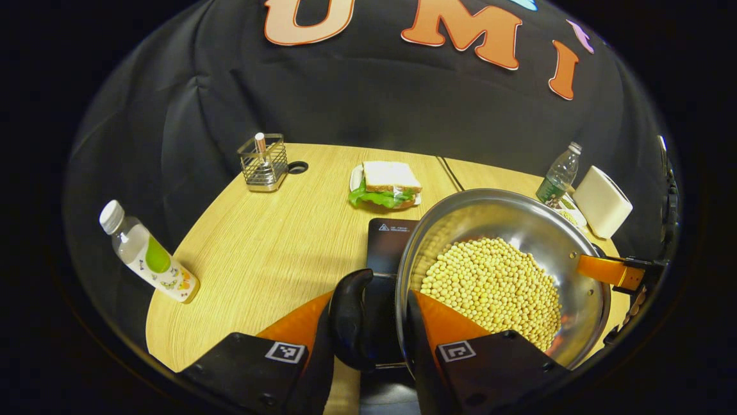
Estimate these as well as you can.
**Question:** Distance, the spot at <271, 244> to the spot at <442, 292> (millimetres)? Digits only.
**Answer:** 259

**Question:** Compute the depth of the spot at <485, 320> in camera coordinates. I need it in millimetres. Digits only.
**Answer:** 134

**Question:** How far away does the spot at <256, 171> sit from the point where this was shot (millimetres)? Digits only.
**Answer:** 367

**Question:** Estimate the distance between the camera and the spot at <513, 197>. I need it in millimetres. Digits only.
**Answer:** 197

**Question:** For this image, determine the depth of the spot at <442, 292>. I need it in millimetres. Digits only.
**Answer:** 160

